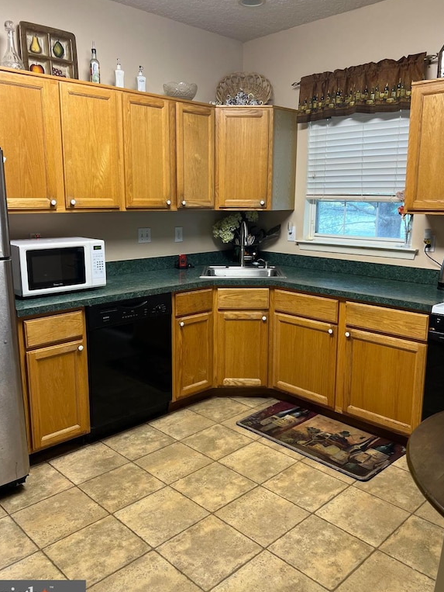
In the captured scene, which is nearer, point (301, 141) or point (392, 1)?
point (392, 1)

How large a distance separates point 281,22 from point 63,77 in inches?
70.4

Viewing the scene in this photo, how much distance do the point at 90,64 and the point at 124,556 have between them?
289cm

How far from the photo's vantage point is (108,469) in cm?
274

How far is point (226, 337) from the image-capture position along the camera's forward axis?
358 cm

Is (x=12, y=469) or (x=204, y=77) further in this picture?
(x=204, y=77)

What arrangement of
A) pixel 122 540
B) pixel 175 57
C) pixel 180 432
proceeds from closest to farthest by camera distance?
pixel 122 540 < pixel 180 432 < pixel 175 57

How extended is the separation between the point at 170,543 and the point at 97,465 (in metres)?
0.79

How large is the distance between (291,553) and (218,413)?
1424mm

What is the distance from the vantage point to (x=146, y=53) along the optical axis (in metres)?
3.55

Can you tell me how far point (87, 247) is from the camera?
9.60ft

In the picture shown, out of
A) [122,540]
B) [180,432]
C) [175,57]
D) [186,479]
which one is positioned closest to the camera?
[122,540]

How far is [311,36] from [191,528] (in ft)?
11.4

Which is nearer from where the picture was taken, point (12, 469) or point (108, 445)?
point (12, 469)

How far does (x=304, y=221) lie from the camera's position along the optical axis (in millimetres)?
3988

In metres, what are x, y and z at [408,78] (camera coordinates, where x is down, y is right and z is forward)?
(-1.43, 1.23, 3.17)

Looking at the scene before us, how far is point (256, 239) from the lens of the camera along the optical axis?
4.12m

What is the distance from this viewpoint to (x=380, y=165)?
11.4 feet

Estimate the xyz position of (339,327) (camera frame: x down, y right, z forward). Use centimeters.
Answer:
(20, 75, 313)

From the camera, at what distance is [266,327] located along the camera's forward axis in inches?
140

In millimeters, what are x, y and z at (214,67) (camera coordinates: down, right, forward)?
(-1890, -64, 3999)

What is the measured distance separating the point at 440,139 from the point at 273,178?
128 cm

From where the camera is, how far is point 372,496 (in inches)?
98.5
